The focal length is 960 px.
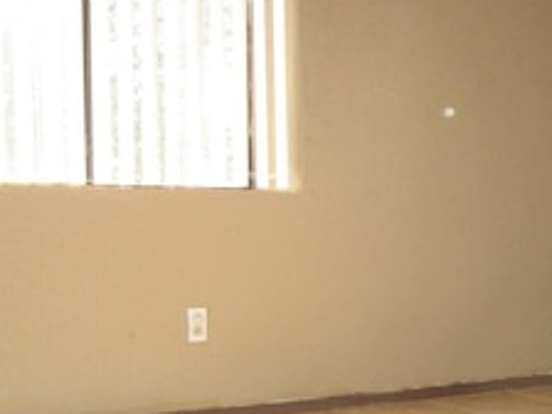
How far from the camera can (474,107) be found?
401 centimetres

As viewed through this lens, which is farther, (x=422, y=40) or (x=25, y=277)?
(x=422, y=40)

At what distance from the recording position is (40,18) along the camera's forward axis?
3.25 m

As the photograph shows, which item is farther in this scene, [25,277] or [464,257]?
[464,257]

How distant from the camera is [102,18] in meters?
3.34

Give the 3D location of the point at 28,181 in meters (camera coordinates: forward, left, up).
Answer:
(3.25, 0.78, 0.08)

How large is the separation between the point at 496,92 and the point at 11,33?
6.40 ft

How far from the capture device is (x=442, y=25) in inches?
155

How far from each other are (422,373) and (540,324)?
0.66 metres

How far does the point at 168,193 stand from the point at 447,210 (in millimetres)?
1189

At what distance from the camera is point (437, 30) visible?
393 cm

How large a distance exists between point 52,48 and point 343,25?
3.60ft

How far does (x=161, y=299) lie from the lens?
3434 mm

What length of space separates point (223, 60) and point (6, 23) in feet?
2.37

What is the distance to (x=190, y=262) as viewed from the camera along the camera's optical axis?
347 centimetres

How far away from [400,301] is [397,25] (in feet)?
3.64

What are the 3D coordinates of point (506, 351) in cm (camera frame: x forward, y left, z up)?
(407, -100, -63)

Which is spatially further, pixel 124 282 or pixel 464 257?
pixel 464 257

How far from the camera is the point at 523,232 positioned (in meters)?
4.12

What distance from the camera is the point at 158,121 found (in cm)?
342

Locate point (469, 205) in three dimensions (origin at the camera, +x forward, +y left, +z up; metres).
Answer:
(3.99, -0.82, 0.01)
